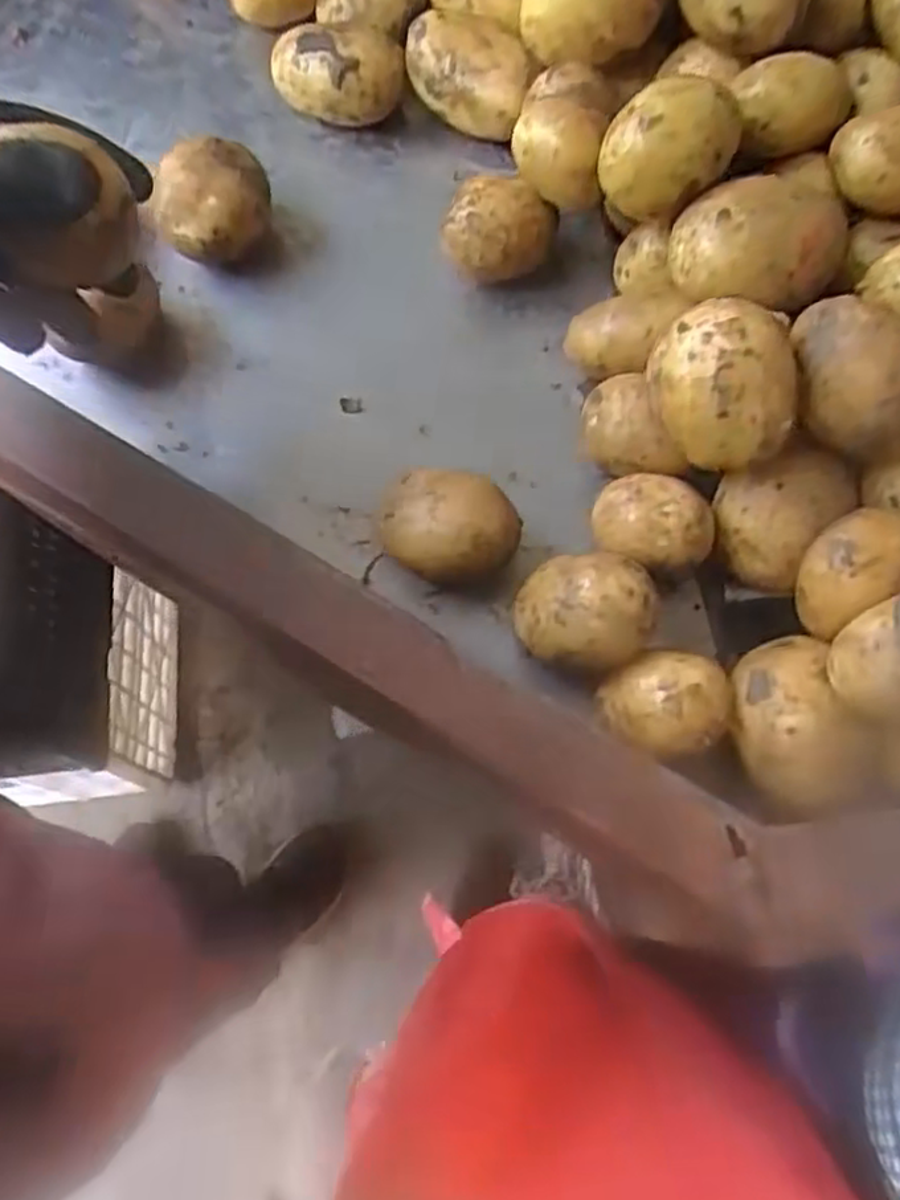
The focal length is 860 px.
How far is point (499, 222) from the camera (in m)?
0.424
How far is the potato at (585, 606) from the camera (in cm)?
35.7
